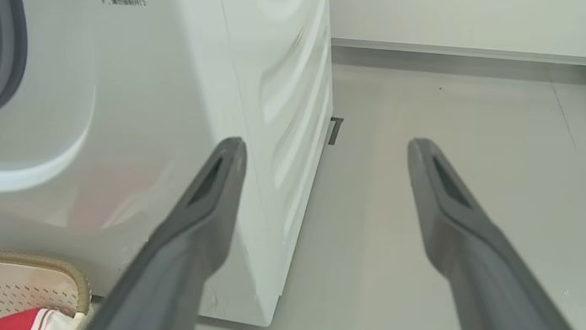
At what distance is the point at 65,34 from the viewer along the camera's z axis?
28.0cm

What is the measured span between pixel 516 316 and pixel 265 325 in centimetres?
45.3

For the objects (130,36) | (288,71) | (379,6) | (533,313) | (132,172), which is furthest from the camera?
(379,6)

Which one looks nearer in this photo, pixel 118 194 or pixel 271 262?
pixel 118 194

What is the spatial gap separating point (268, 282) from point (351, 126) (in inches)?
15.92

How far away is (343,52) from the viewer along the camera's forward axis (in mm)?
999

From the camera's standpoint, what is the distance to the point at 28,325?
44.9 cm

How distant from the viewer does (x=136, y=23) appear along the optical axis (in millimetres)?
242

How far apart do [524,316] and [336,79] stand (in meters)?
0.876

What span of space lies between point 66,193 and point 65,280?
4.73 inches

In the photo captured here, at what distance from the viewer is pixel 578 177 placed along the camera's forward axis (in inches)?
25.51

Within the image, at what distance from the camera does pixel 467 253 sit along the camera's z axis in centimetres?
8.0

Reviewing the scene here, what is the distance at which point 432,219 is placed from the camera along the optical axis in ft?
0.309

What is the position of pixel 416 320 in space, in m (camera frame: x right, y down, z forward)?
(0.150, 0.189, 0.506)

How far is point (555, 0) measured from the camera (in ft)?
2.303

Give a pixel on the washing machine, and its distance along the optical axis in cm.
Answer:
[167, 63], 25.7 cm

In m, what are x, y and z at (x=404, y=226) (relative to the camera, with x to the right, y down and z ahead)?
(0.163, 0.090, 0.610)

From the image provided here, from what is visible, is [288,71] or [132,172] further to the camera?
[288,71]
